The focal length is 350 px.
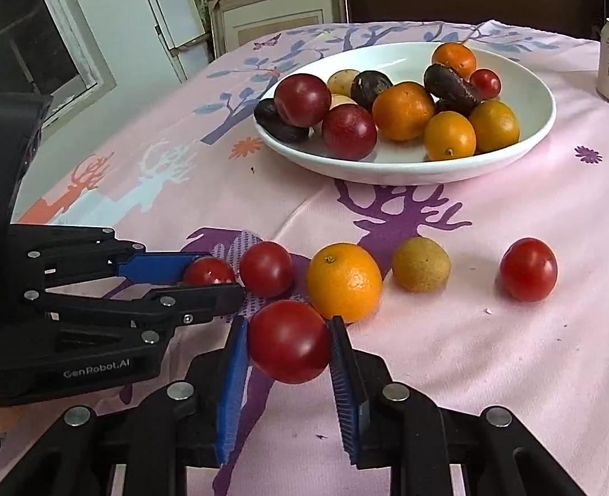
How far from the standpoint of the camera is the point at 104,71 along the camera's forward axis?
1.055 m

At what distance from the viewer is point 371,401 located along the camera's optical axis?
3.05 inches

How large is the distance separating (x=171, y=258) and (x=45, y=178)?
3.880 ft

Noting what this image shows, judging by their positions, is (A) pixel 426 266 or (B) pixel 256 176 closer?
(A) pixel 426 266

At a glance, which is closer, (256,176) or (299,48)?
(256,176)

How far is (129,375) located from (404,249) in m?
0.131

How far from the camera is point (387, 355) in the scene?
0.497 feet

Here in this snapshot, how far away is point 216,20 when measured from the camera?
1.232 metres

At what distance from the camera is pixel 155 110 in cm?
45.2

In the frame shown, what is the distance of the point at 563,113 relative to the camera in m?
0.239

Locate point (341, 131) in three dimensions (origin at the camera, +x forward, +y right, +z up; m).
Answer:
(0.219, 0.025, 0.077)

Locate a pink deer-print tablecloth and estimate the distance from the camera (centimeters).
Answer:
[568,361], 11.9 centimeters

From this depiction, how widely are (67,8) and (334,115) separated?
1.362 m

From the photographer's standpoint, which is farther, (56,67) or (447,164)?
(56,67)

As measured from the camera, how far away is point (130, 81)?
113.8 cm

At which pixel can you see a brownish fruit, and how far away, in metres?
[420, 271], 0.153 metres

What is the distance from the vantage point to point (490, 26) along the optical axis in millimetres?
412

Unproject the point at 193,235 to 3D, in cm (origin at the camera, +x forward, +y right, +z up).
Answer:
(24.4, -8.1, 0.9)

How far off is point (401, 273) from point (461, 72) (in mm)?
237
